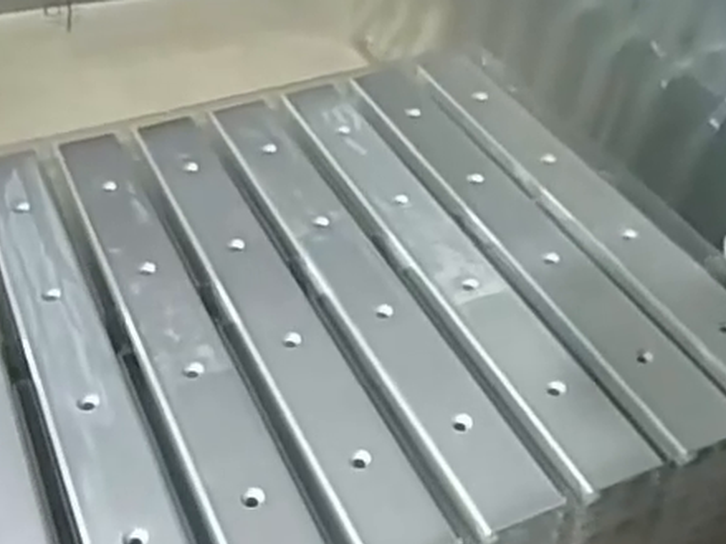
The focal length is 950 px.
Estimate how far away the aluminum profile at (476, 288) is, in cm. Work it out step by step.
Edge pixels: (287, 94), (620, 479)
True span ≈ 21.1 cm
Span in the image = √((620 − 287)² + (479 − 94)²) = 509 px
Distance = focal length × true span / span in the image = 950 × 21.1 / 509 = 39.4 cm
